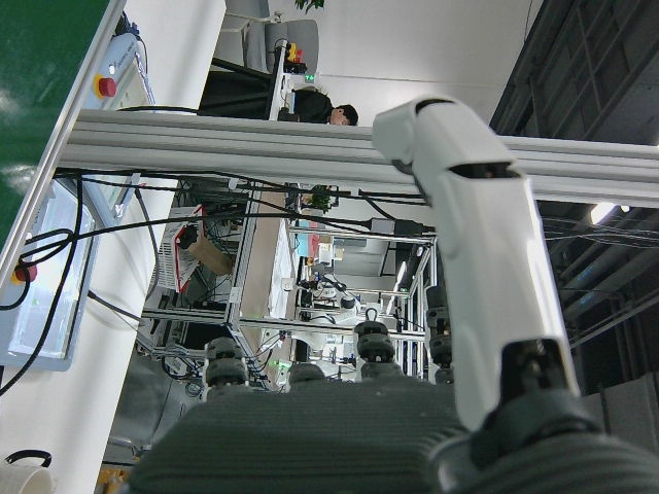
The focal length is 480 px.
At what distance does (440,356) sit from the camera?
9.13 inches

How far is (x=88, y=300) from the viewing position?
894 millimetres

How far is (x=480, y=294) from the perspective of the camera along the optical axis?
110 mm

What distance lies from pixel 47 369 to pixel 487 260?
2.820 ft

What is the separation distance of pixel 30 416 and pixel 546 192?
2.648 feet

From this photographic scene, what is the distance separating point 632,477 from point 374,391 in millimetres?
61

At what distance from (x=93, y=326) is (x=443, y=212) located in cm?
95.6

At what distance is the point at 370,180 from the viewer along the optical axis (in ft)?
1.626

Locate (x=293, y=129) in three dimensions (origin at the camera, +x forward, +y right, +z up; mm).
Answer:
(507, -39, 129)

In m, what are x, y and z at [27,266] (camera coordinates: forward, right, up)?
(0.598, -0.382, -0.020)

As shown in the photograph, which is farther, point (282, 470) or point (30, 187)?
point (30, 187)

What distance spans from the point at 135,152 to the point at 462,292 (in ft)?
1.524

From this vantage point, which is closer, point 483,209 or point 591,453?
point 591,453

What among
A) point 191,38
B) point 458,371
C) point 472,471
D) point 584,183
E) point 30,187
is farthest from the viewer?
point 191,38

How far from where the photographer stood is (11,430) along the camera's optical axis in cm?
70.2

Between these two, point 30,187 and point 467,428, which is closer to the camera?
point 467,428

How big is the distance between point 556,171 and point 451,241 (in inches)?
16.91

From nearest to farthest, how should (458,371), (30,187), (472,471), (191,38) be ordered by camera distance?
1. (472,471)
2. (458,371)
3. (30,187)
4. (191,38)

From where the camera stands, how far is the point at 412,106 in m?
0.103

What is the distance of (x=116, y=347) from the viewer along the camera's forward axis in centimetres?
103.4

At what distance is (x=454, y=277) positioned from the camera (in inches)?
4.54

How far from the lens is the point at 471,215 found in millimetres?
116

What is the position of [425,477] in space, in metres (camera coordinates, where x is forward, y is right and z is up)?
(0.093, 0.019, -0.044)
